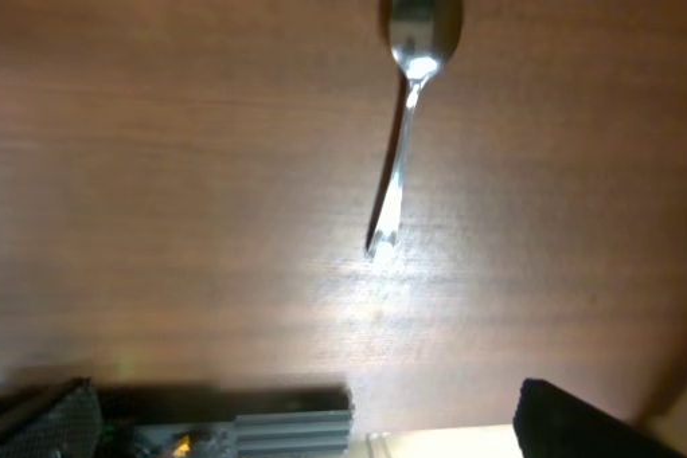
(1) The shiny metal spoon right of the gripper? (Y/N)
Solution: Y
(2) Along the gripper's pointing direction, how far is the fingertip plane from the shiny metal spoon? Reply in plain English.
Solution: In the gripper's forward direction, the gap from the tips to the shiny metal spoon measures 19.2 cm.
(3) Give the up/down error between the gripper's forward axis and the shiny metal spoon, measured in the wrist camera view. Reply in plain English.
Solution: The gripper-frame vertical offset from the gripper line to the shiny metal spoon comes out to 7.6 cm up.
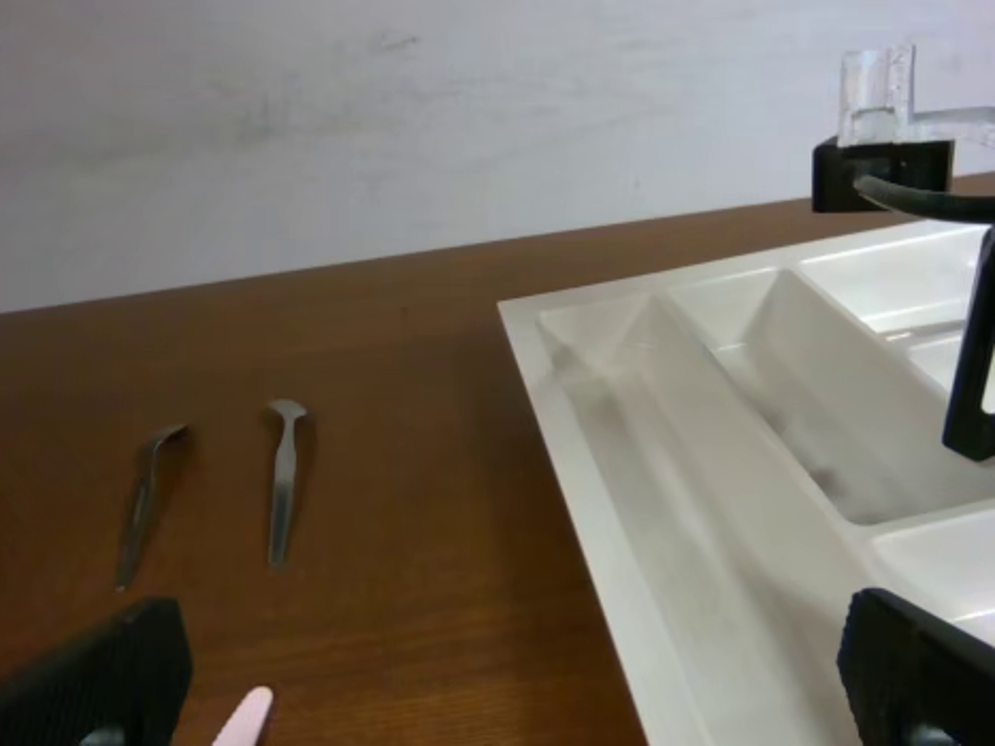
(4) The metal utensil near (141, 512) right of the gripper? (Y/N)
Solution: N
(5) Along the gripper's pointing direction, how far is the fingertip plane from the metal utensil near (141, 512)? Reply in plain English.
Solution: In the gripper's forward direction, the gap from the tips to the metal utensil near (141, 512) measures 23.0 cm.
